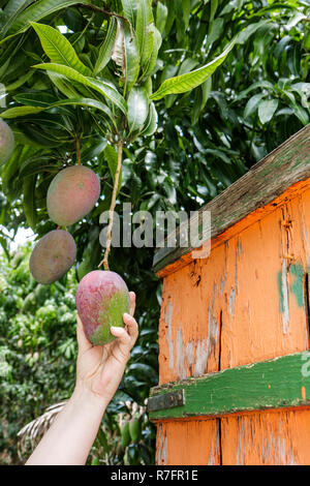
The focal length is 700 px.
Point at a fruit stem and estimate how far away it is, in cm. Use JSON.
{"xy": [113, 206], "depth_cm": 103.3}
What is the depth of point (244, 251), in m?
1.257
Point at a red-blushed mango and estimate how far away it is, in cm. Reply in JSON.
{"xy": [101, 304], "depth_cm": 105.2}
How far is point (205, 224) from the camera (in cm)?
136.1
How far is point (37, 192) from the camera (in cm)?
151.7
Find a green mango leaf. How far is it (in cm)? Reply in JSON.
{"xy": [88, 83], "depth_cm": 105.3}
